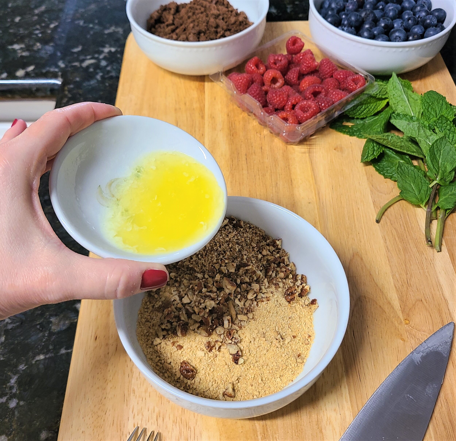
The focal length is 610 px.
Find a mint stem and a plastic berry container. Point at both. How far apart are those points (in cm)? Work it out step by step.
Mint stem: at (429, 216), depth ≈ 48.4 cm
Plastic berry container: at (273, 119), depth ≈ 52.2 cm
Offset in the image plane ≈ 14.7 cm
Depth offset = 52.2 - 48.4 = 3.8 cm
Straight-line distance = √(offset in the image plane² + depth offset²) = √(14.7² + 3.8²) = 15.2 cm
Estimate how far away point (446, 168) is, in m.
0.479
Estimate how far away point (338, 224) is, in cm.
48.6
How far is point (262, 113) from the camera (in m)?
0.529
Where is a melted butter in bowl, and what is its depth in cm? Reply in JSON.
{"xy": [161, 204], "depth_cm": 37.4}
